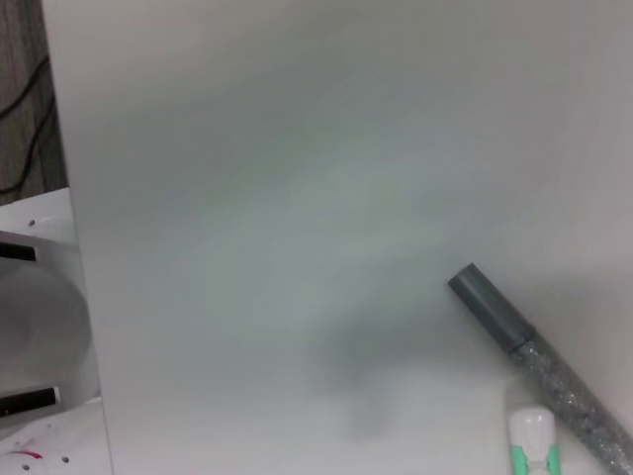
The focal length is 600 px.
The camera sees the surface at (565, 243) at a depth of 0.219 meters.
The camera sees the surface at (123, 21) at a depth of 0.264 meters.
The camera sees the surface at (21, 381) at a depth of 0.627 meters.
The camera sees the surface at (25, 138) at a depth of 1.138 meters.
